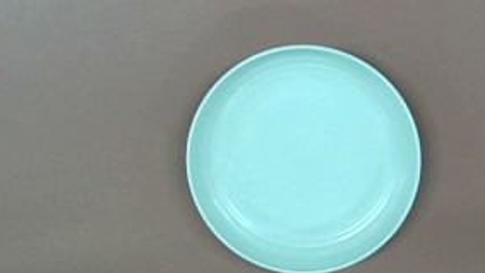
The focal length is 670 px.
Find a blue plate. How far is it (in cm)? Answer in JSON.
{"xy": [302, 143], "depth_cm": 58.0}
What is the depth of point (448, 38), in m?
0.568
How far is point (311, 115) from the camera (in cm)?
57.5
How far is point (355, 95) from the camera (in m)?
0.569
